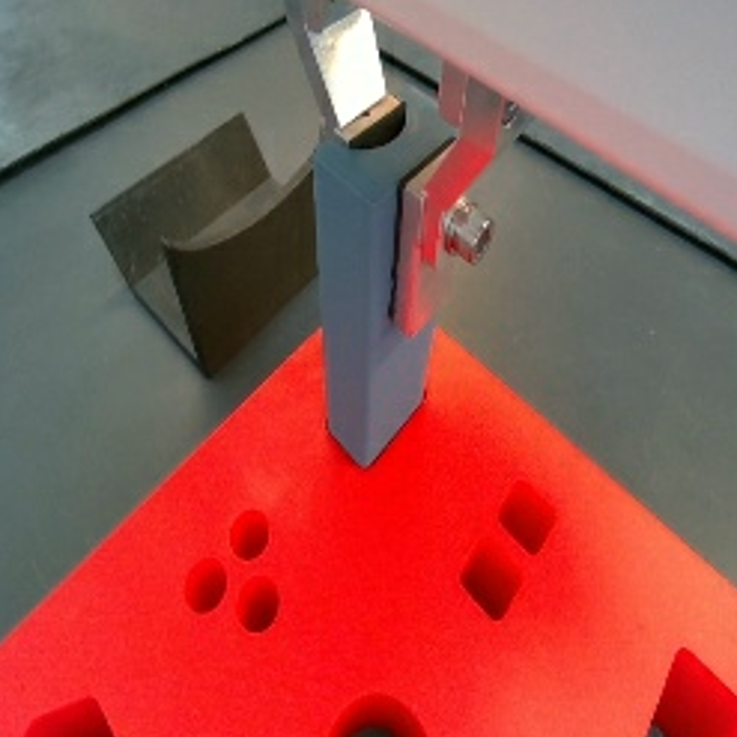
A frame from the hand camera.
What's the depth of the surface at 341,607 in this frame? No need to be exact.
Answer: around 162 millimeters
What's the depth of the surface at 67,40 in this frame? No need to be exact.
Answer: around 364 millimeters
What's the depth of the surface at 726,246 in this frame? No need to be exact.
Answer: around 322 millimeters
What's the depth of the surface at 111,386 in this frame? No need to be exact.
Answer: around 264 millimeters
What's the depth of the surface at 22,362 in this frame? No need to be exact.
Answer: around 270 millimeters
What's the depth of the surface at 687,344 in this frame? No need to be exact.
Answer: around 288 millimeters
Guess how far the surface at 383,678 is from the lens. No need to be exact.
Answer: around 152 millimeters
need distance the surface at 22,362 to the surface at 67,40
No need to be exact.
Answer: around 216 millimeters
